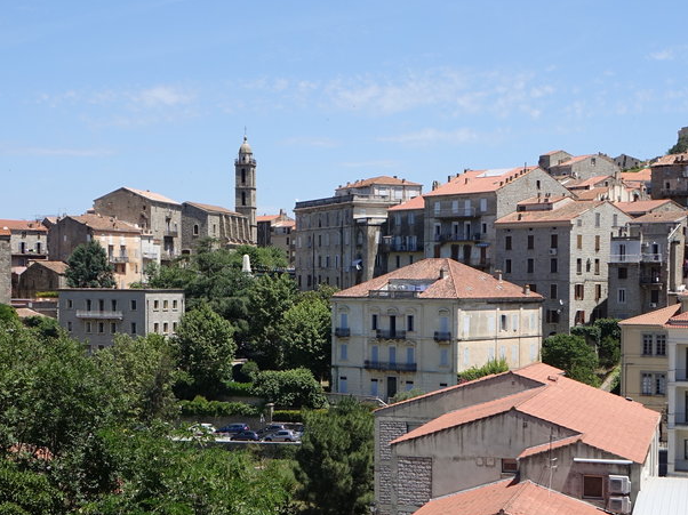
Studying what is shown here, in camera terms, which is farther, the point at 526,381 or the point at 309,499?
the point at 309,499

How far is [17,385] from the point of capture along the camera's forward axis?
948 inches

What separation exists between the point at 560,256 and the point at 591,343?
7547mm

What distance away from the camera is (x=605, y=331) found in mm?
65857

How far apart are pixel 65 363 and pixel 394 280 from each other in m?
36.5

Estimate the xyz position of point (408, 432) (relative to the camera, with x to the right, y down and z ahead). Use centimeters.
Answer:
(208, 564, 3188)

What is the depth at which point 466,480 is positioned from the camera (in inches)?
1080

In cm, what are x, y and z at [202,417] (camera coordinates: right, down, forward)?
(-880, 1000, 6169)

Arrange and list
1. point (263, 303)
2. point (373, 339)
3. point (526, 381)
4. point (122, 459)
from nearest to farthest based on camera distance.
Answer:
point (122, 459) → point (526, 381) → point (373, 339) → point (263, 303)

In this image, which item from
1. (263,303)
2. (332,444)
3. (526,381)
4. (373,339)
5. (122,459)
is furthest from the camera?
(263,303)

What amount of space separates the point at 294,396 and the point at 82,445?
4038cm

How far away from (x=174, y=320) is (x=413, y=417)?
1921 inches

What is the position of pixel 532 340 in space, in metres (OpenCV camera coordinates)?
(11.66, 5.21, 61.80)

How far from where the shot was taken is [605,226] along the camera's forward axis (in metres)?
70.9

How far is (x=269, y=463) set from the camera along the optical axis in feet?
161

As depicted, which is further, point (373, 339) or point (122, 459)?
point (373, 339)

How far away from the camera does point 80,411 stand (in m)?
22.1

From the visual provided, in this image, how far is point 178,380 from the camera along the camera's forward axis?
63.2 meters

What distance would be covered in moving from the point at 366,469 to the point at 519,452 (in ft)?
55.8

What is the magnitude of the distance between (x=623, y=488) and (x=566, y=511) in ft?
6.13

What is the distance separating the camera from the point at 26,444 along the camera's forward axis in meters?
22.2

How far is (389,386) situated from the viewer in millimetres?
58278

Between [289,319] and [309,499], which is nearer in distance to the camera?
[309,499]
